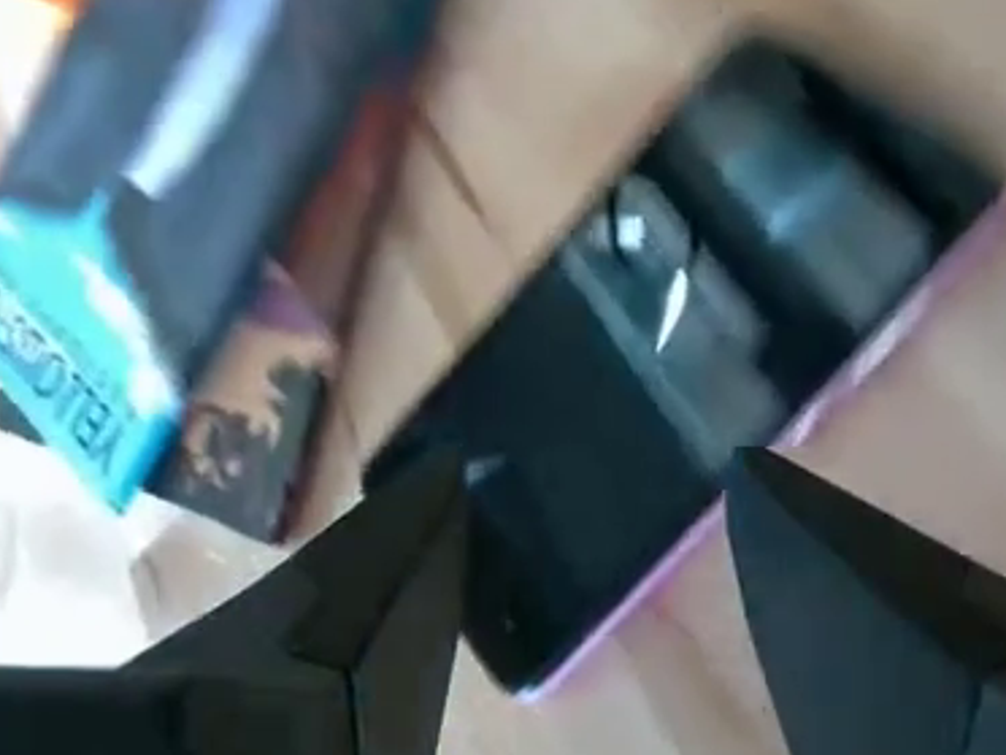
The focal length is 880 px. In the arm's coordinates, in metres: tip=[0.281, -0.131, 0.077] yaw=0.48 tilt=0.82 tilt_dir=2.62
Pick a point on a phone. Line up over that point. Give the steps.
Phone: pixel (707, 369)
Spot straight below the gripper: (770, 539)
Error right in the image ≈ -0.008 m
Error up in the image ≈ 0.036 m
Image right, in the arm's axes = (cos(yaw), sin(yaw)) = (cos(0.48), sin(0.48)) = (0.887, 0.462)
Image up, in the arm's axes = (-sin(yaw), cos(yaw)) = (-0.462, 0.887)
Move = error right × image right + error up × image up = -0.008 × (0.887, 0.462) + 0.036 × (-0.462, 0.887) = (-0.024, 0.028) m
Goal = tip + move = (0.281, -0.131) + (-0.024, 0.028) = (0.257, -0.103) m
Length of the move = √((-0.024)² + 0.028²) = 0.037 m
Already lined up (within 0.02 m)? 0.037 ≥ 0.02, so no
